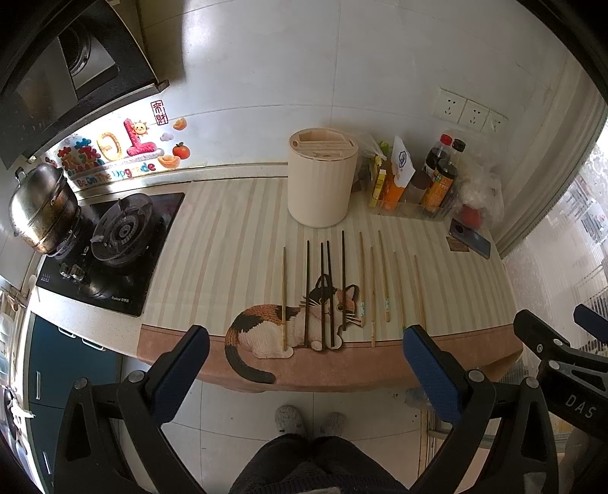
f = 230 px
<question>Planning a pinch grasp: is the ribbed cream cylindrical holder narrower than the 5 centimetres finger gap?</question>
<answer>Nope</answer>
<question>Is the striped cat-print mat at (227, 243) or the ribbed cream cylindrical holder the nearer one?</question>
<answer>The ribbed cream cylindrical holder</answer>
<question>Measure how far the ribbed cream cylindrical holder at (322, 176) and the striped cat-print mat are from each other. [cm]</question>
<answer>26.3 centimetres</answer>
